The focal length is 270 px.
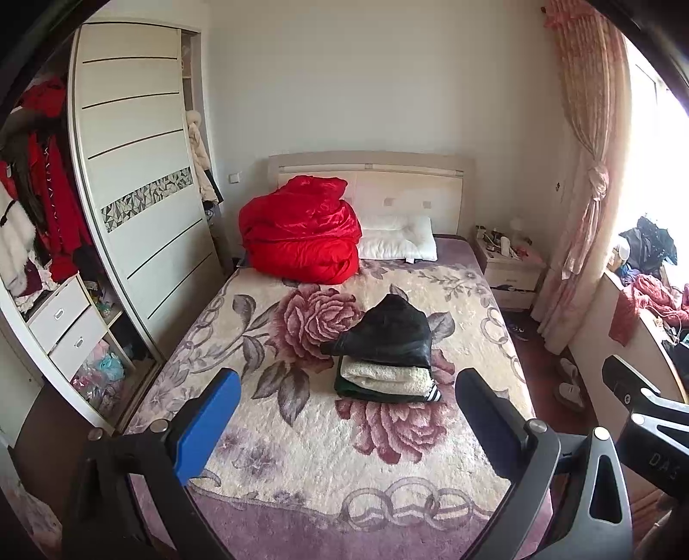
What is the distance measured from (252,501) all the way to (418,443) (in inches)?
20.00

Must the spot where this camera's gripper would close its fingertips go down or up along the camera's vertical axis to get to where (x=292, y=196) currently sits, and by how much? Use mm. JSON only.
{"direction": "up", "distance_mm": 527}

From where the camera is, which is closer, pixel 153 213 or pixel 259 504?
pixel 259 504

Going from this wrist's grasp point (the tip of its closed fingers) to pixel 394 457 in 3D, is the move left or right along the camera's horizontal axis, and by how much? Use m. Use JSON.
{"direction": "right", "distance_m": 0.135}

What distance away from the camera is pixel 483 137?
53.55 inches

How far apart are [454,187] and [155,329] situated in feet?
7.042

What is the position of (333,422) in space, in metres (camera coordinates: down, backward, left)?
(0.398, -0.743, 0.040)

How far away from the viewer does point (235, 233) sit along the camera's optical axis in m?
2.089

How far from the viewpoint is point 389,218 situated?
1651 mm

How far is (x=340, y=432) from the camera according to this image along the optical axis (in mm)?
712

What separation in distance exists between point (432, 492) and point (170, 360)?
1.085m

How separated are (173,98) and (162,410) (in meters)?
1.794

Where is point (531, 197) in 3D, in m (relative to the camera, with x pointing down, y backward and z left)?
(-0.707, -1.517, -1.367)

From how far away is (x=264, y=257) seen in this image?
4.058 feet

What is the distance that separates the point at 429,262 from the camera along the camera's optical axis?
4.823ft

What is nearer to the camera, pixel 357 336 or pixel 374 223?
pixel 357 336

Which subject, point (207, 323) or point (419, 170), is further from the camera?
point (419, 170)

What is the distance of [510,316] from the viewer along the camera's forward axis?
164.3 centimetres

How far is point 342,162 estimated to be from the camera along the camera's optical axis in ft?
5.187

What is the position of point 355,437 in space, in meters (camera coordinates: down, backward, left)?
(0.426, -0.697, -0.025)

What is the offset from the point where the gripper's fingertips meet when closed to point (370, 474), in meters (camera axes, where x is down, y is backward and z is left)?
(0.463, -0.467, -0.066)

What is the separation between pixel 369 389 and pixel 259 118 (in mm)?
1808

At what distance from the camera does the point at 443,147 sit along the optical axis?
145.3 cm

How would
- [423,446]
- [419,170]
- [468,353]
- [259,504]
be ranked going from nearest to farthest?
[259,504], [423,446], [468,353], [419,170]

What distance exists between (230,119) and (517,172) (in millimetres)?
2104

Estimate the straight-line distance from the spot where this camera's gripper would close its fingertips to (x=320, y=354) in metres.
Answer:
0.874

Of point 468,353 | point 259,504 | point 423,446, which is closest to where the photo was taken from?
point 259,504
